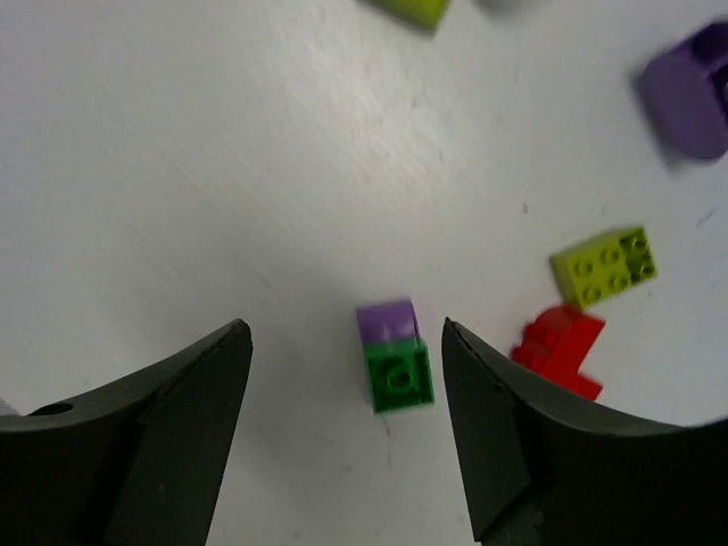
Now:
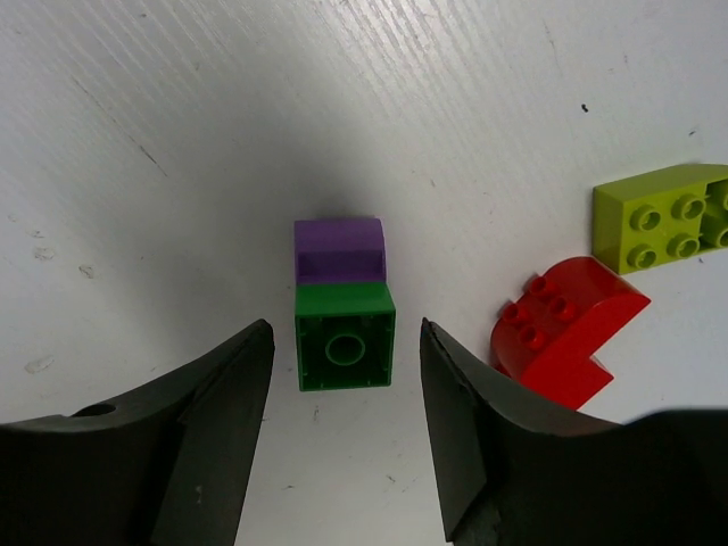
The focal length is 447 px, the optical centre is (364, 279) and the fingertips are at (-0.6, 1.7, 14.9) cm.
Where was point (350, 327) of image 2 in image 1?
[400, 366]
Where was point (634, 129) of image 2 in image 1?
[562, 214]
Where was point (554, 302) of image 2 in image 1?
[540, 335]
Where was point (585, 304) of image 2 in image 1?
[561, 332]
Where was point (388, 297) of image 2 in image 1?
[422, 343]
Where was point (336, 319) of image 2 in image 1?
[389, 361]
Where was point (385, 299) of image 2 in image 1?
[419, 344]
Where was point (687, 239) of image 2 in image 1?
[619, 277]
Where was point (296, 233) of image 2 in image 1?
[357, 316]
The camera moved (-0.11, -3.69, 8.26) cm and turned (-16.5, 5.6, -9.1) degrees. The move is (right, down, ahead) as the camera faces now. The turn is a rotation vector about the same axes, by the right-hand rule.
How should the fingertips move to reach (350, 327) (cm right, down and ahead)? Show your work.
Match in image 1: (400, 366)
Lens distortion: small
With the camera's turn undone = (400, 366) rotated by (16.5, -5.6, 9.1) degrees = (352, 238)
Disparity in y = 238 − 327 = -89 px
Pixels from centre = 238 − 279 = -41 px
Depth = (focal length × move down − pixels from centre × move ahead) ÷ disparity = (447 × (-3.69) − (-41) × 8.26) ÷ (-89) = (-1649.43 − (-338.66)) ÷ (-89) = -1310.77 ÷ (-89) = 14.7 cm
Right of the camera = (x − centre x) × depth ÷ focal length = (350 − 364) × 14.7 ÷ 447 = -0.5 cm
Down from the camera = (y − centre y) × depth ÷ focal length = (327 − 279) × 14.7 ÷ 447 = 1.6 cm
Offset = (right, down, depth) − fingertips = (-0.5, 1.6, 14.7) − (-0.6, 1.7, 14.9) = (0.1, -0.1, -0.2) cm
Would the fingertips close on that exact spot? yes
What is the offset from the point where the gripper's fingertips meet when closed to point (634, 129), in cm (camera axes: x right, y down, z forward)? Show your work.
Match in image 1: (562, 214)
Lens distortion: small
With the camera's turn undone = (562, 214) rotated by (16.5, -5.6, 9.1) degrees = (543, 110)
Disparity in x = 543 − 634 = -91 px
Pixels from centre = 543 − 364 = 179 px
Depth = (focal length × move right − pixels from centre × move ahead) ÷ disparity = (447 × (-0.11) − 179 × 8.26) ÷ (-91) = (-49.17 − 1478.54) ÷ (-91) = -1527.71 ÷ (-91) = 16.8 cm
Right of the camera ≈ 10.3 cm
Down from the camera ≈ -5.7 cm
Offset = (right, down, depth) − fingertips = (10.3, -5.7, 16.8) − (-0.6, 1.7, 14.9) = (10.9, -7.4, 1.9) cm
Would the fingertips close on that exact spot? no
